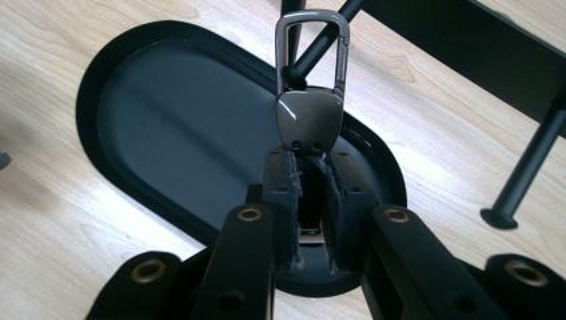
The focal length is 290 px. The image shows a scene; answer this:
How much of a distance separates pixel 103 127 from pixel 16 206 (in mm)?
102

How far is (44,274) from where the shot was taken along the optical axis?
252mm

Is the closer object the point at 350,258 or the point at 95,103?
the point at 350,258

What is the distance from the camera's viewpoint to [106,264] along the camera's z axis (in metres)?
0.254

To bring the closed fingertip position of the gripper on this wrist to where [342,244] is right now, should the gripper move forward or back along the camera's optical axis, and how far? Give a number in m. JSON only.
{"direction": "back", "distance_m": 0.033}

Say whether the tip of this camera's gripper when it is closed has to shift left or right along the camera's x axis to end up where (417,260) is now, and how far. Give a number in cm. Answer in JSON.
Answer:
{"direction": "right", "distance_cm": 1.8}

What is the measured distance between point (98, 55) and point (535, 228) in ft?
1.388

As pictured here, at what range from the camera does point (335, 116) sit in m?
0.101

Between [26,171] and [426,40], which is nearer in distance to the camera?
[426,40]

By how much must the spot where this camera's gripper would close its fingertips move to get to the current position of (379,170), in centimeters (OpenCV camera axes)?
(8.1, 0.3, 15.5)

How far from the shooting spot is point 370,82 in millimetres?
281

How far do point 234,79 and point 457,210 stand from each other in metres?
0.243

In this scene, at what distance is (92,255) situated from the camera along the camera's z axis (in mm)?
254

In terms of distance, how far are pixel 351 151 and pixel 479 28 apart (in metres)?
0.196

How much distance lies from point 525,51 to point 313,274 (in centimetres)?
22.8

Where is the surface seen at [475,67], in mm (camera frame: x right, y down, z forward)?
(59, -28, 88)

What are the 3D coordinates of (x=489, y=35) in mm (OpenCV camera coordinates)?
(55, -33, 76)

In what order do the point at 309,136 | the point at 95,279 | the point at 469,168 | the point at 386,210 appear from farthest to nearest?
the point at 469,168
the point at 95,279
the point at 309,136
the point at 386,210

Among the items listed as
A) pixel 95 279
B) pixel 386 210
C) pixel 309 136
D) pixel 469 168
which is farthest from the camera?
pixel 469 168

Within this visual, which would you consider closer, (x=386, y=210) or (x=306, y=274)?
(x=386, y=210)

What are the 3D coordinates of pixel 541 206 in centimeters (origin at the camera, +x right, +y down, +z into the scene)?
(24.7, 4.4, 27.5)

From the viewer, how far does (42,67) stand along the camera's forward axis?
0.879 ft

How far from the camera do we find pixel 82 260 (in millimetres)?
254

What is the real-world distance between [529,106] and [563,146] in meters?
0.278

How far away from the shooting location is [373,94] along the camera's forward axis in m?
0.280

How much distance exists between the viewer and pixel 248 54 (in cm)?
26.6

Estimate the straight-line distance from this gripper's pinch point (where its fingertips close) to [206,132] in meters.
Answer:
0.176
